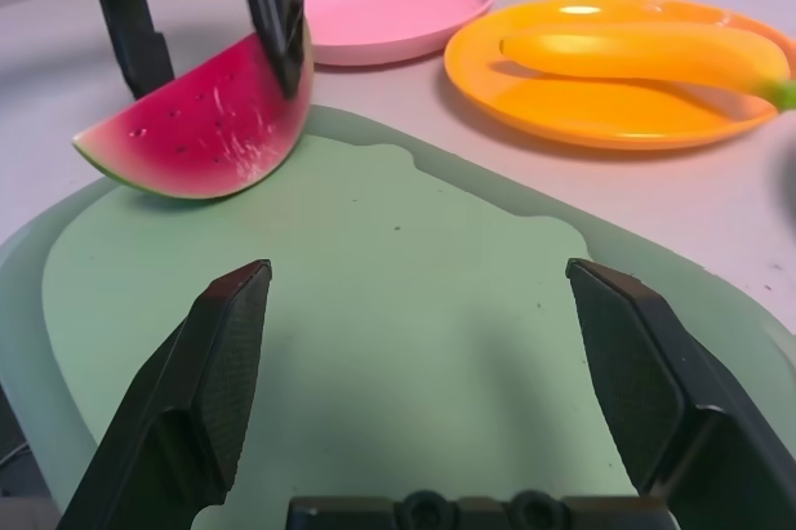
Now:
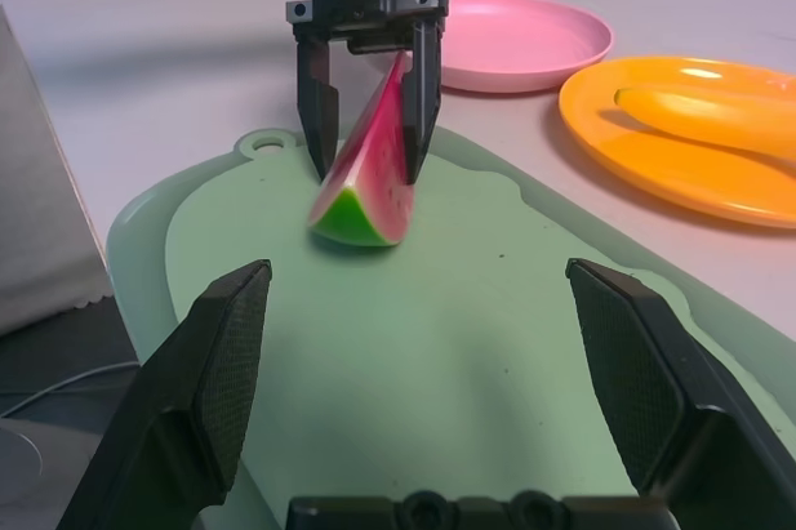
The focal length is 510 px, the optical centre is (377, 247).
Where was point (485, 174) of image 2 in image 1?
[377, 148]
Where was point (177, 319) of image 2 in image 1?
[56, 364]
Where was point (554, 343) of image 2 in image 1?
[456, 309]
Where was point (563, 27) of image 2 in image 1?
out of view
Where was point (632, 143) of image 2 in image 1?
[522, 91]
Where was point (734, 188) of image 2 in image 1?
[623, 118]
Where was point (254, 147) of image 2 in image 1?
hidden
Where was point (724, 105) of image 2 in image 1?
[601, 37]
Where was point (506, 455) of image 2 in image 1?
[414, 437]
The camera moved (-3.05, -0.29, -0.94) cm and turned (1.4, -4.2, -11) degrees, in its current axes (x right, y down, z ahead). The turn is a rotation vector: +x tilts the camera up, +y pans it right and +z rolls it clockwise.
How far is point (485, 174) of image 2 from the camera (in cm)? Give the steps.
In image 1: (377, 148)
Lens distortion: small
Without the rotation = (377, 148) rotated by (-1.4, 4.2, 11) degrees = (432, 166)
Parallax in x = 432 - 485 = -53 px
Pixels from centre = 432 - 377 = 55 px
Depth = (focal length * move right - pixels from centre * move ahead) / parallax = (510 * (-3.05) - 55 * (-0.94)) / (-53) = (-1555.5 - (-51.7)) / (-53) = -1503.8 / (-53) = 28.4 cm
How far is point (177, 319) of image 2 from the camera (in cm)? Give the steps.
In image 1: (56, 364)
Lens distortion: small
Without the rotation = (56, 364) rotated by (-1.4, 4.2, 11) degrees = (88, 314)
Parallax in x = 88 - 177 = -89 px
Pixels from centre = 88 - 377 = -289 px
Depth = (focal length * move right - pixels from centre * move ahead) / parallax = (510 * (-3.05) - (-289) * (-0.94)) / (-89) = (-1555.5 - 271.66) / (-89) = -1827.16 / (-89) = 20.5 cm
